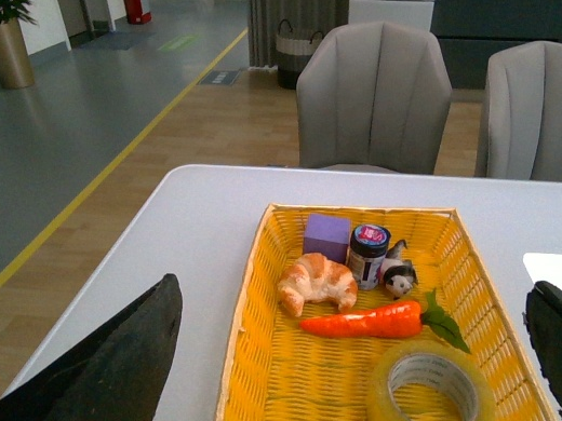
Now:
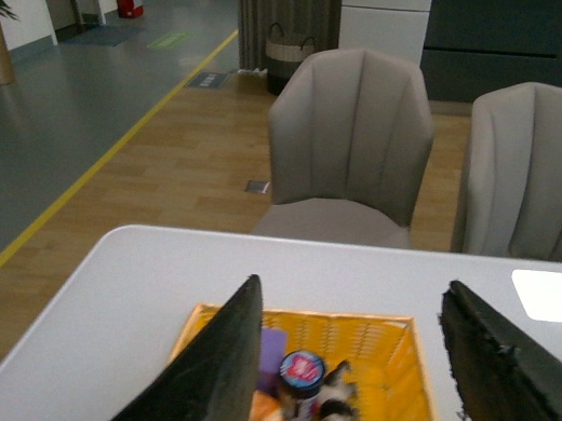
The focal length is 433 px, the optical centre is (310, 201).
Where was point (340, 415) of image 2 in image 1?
[403, 275]
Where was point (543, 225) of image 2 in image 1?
[556, 174]
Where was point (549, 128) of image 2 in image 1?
[559, 82]
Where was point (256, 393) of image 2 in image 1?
[331, 261]
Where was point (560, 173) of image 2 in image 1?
out of view
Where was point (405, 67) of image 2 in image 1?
[422, 35]
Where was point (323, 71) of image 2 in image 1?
[346, 42]
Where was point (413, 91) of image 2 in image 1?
[431, 54]
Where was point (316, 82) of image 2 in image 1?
[340, 51]
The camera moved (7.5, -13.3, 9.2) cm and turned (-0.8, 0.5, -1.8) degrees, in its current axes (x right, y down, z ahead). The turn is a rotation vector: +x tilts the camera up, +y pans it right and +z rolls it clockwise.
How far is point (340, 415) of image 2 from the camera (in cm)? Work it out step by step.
Same point in image 1: (403, 275)
Lens distortion: small
Without the rotation = (403, 275) rotated by (0.8, -0.5, 1.8) degrees = (397, 271)
Parallax in y = 271 - 415 = -144 px
Pixels from centre = 271 - 201 = 70 px
Depth = (focal length * move down - pixels from centre * move ahead) / parallax = (433 * (-13.3) - 70 * 9.2) / (-144) = (-5758.9 - 644) / (-144) = -6402.9 / (-144) = 44.5 cm
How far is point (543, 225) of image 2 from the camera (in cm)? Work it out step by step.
Same point in image 1: (556, 174)
Lens distortion: small
Without the rotation = (556, 174) rotated by (0.8, -0.5, 1.8) degrees = (552, 176)
Parallax in y = 176 - 225 = -49 px
Pixels from centre = 176 - 201 = -25 px
Depth = (focal length * move down - pixels from centre * move ahead) / parallax = (433 * (-13.3) - (-25) * 9.2) / (-49) = (-5758.9 - (-230)) / (-49) = -5528.9 / (-49) = 112.8 cm
